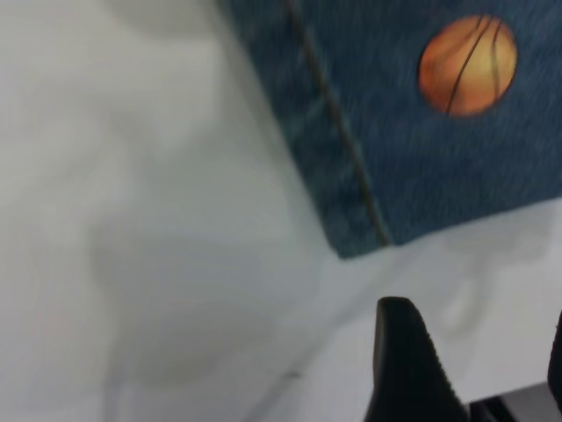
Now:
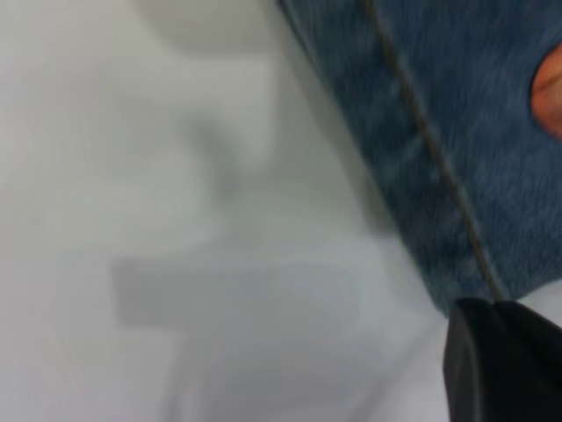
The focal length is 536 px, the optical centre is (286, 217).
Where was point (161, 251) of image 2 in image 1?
[87, 189]
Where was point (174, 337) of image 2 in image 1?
[96, 272]
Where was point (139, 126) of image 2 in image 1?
[70, 68]
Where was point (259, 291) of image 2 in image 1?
[179, 233]
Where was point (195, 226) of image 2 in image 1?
[120, 167]
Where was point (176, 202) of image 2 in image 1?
[103, 143]
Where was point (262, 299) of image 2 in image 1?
[182, 240]
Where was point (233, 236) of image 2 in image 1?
[156, 180]
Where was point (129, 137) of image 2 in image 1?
[60, 78]
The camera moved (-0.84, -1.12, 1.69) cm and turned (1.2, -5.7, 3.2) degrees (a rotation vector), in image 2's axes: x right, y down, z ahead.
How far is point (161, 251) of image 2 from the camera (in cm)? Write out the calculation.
In image 1: (87, 189)
Lens distortion: small
Corrected for the turn = (87, 189) rotated by (-1.2, 5.7, -3.2) degrees = (145, 210)
Disparity in y = 210 - 251 = -41 px
Pixels from centre = 210 - 217 = -7 px
Depth = (focal length × move down - pixels from centre × move ahead) / disparity = (536 × (-1.12) - (-7) × 1.69) / (-41) = (-600.32 - (-11.83)) / (-41) = -588.49 / (-41) = 14.4 cm
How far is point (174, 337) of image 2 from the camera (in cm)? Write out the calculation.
In image 1: (96, 272)
Lens distortion: small
Corrected for the turn = (96, 272) rotated by (-1.2, 5.7, -3.2) degrees = (157, 290)
Disparity in y = 290 - 337 = -47 px
Pixels from centre = 290 - 217 = 73 px
Depth = (focal length × move down - pixels from centre × move ahead) / disparity = (536 × (-1.12) - 73 × 1.69) / (-47) = (-600.32 - 123.37) / (-47) = -723.69 / (-47) = 15.4 cm
